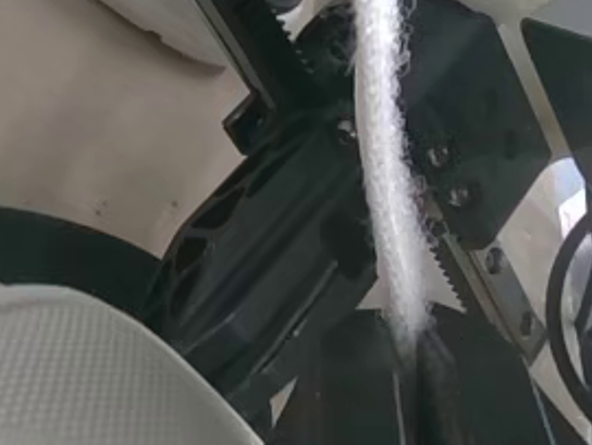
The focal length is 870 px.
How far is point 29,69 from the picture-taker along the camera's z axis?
0.738 feet

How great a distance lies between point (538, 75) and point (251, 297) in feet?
0.203

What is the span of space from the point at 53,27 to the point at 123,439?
16.7 centimetres

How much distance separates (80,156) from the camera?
0.220 m

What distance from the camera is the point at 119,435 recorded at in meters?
0.099

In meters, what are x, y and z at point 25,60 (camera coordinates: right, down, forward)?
(-0.068, -0.041, 0.226)

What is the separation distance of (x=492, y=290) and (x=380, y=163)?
100 millimetres

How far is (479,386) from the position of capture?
7.2 cm

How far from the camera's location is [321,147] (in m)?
0.164

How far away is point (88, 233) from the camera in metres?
0.180

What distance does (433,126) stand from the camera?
156mm

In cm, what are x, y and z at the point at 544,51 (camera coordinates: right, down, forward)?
(4.0, -2.7, 14.1)

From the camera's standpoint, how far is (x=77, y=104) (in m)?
0.230

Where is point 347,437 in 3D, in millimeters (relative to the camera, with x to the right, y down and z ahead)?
(4, 17, 67)

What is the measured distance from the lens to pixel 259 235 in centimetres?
15.4
